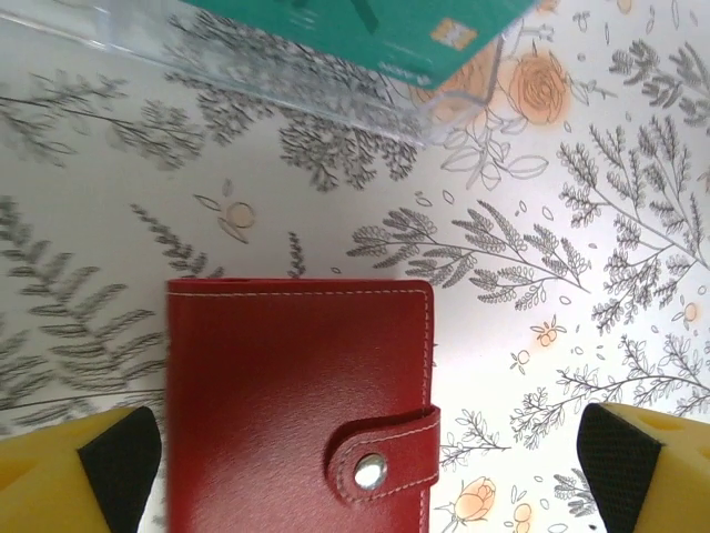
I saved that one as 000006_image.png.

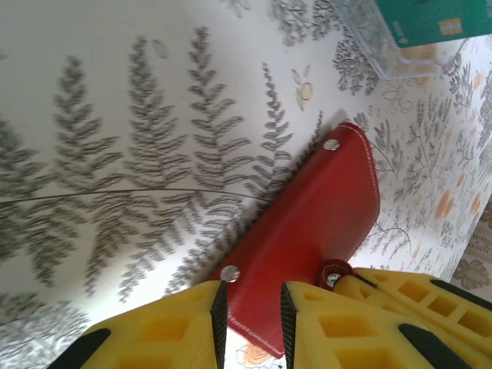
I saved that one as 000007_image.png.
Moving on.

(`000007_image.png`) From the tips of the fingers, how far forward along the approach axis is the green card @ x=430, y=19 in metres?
The green card @ x=430, y=19 is 0.088 m ahead.
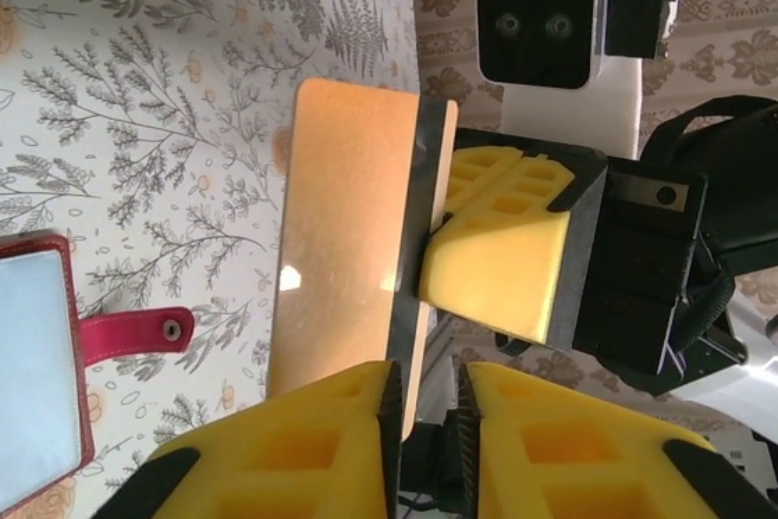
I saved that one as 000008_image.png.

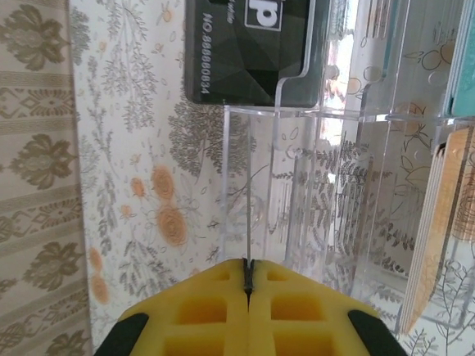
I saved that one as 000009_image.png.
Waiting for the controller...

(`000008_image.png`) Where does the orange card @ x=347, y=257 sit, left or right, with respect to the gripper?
Confirmed: left.
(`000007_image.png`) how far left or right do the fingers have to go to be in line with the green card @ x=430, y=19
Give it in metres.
0.082 m right or so.
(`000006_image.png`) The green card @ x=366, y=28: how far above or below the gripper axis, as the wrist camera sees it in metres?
Roughly 0.079 m up.
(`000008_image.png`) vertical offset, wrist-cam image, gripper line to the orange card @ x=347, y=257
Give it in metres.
0.014 m up.
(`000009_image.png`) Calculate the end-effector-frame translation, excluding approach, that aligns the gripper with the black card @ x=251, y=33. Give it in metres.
It needs 0.002 m right and 0.063 m up.
